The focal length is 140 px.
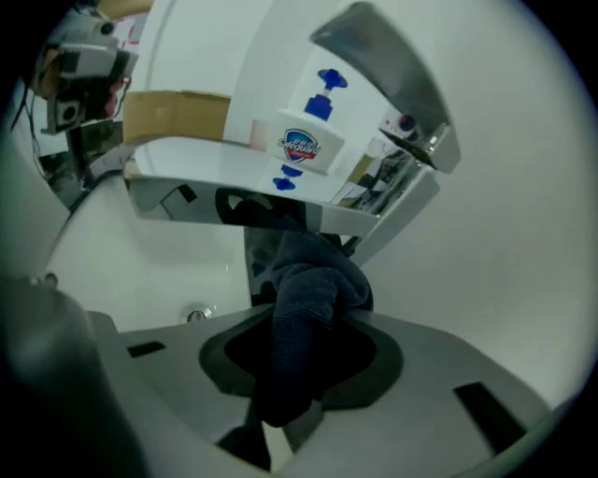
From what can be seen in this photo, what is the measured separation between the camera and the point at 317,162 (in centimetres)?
15.3

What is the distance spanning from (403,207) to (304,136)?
0.407 ft

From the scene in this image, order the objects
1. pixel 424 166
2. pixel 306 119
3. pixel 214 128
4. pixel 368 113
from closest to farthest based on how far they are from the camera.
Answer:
pixel 424 166 < pixel 306 119 < pixel 368 113 < pixel 214 128

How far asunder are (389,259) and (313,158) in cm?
15.9

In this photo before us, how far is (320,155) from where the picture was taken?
147 mm

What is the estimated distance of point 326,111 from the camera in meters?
0.125

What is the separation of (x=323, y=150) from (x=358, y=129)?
97 millimetres

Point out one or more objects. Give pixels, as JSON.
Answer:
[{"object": "dark cloth", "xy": [314, 284]}]

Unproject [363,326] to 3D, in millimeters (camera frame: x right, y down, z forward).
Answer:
(33, 47, 63)

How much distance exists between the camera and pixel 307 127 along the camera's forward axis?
127 mm

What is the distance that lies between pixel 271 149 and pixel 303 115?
0.055 meters

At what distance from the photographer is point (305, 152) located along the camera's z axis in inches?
5.68

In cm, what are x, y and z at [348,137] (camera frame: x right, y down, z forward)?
(7.8, -16.2, 19.6)

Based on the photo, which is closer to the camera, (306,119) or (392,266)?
(306,119)

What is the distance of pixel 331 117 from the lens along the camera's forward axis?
133 millimetres

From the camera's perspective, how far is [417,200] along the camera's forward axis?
0.066 metres

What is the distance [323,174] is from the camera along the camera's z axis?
167 millimetres

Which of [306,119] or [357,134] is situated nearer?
[306,119]
